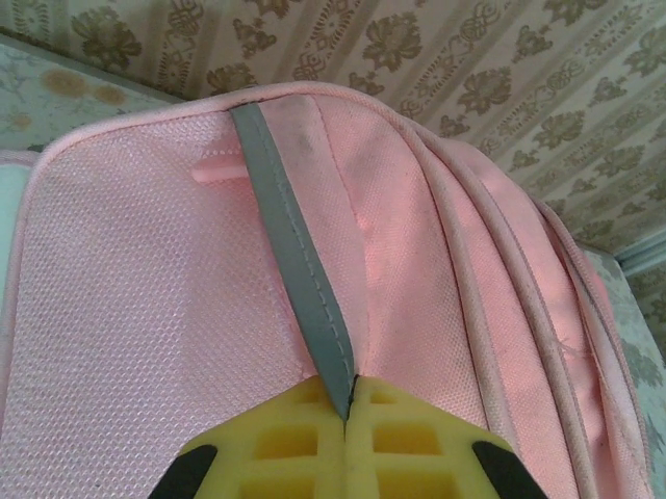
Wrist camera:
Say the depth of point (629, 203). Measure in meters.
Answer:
Estimated at 0.712 meters.
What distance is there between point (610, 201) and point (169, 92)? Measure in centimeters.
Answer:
It's about 72.8 centimeters.
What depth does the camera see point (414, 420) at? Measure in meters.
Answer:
0.071 meters or so.
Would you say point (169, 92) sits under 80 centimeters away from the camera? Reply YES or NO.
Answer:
YES
